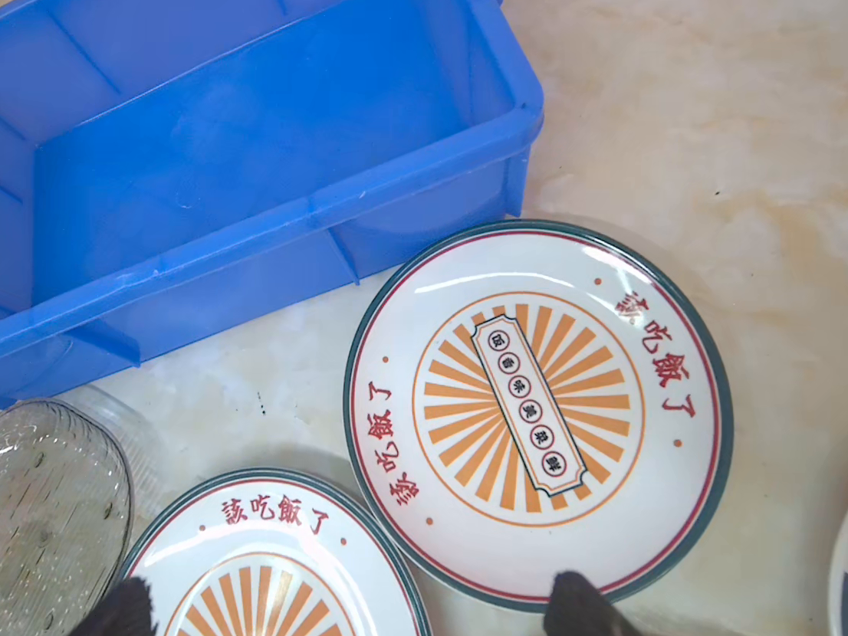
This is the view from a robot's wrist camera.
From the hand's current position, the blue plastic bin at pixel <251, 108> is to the left.
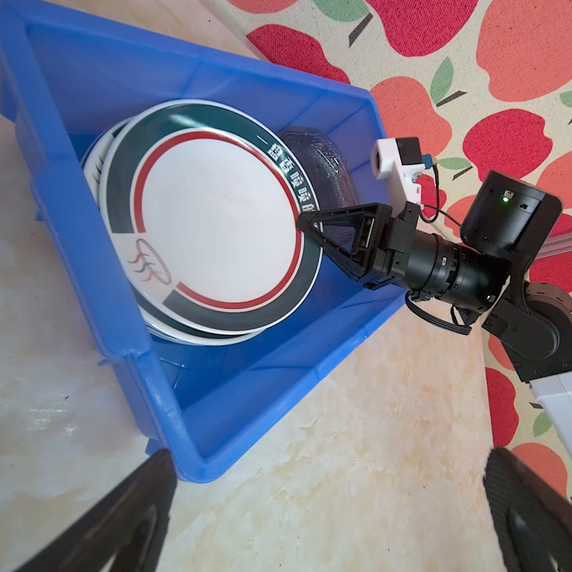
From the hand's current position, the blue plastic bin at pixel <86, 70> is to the left.
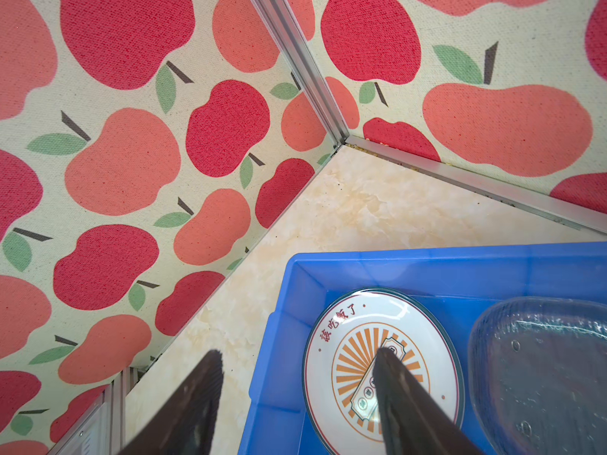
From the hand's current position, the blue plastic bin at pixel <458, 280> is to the right.
